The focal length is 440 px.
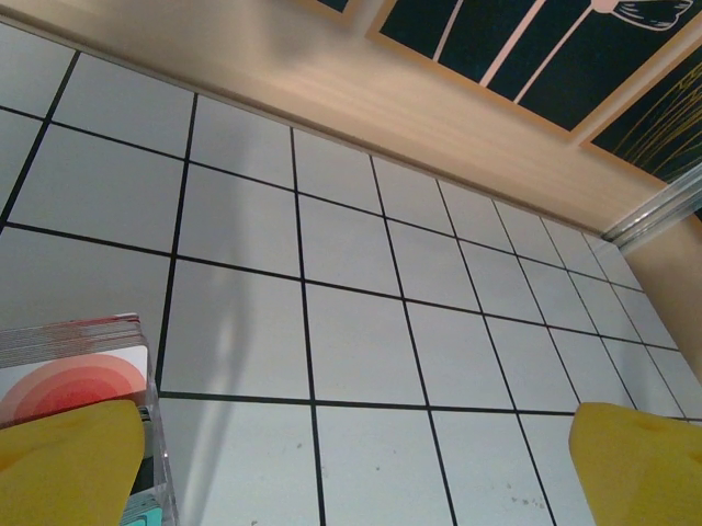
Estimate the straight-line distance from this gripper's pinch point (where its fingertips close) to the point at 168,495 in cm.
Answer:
12.8

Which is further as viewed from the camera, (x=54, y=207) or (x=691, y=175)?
(x=691, y=175)

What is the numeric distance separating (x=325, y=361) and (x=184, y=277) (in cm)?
11.5

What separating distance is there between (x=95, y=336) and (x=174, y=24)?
34.4 cm

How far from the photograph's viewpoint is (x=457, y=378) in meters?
0.372

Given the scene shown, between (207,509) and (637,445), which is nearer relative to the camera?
(637,445)

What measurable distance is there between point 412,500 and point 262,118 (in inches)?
14.62

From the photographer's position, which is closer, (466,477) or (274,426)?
(274,426)

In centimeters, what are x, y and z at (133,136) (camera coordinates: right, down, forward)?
(-17.5, -10.5, 34.9)

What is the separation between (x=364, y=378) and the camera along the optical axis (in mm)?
326

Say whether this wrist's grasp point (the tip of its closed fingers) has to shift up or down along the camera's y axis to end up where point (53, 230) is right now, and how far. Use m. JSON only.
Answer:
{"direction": "up", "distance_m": 0.056}

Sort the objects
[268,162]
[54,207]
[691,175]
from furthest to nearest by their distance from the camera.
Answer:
[691,175], [268,162], [54,207]

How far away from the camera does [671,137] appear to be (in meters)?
0.613

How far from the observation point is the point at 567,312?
0.526m

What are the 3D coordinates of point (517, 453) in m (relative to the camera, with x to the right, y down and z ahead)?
(0.140, 0.156, 0.357)

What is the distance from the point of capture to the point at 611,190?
68.5 cm

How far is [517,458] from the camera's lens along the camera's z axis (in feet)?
1.159

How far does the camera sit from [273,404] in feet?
0.915

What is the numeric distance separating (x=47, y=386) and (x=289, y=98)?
0.389 m

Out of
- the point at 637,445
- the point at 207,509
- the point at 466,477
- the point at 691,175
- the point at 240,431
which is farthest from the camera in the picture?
the point at 691,175

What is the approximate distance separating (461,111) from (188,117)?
317 mm

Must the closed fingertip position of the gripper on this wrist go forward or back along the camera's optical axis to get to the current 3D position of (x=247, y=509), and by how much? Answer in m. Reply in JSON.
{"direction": "forward", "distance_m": 0.143}

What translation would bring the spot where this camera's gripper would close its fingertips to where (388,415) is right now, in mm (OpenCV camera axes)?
(28, 76, 223)

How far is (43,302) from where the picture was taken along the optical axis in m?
0.246

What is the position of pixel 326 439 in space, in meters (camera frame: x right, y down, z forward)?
(-0.015, 0.114, 0.283)

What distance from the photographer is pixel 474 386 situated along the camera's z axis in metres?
0.376

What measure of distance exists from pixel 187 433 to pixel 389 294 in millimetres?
207
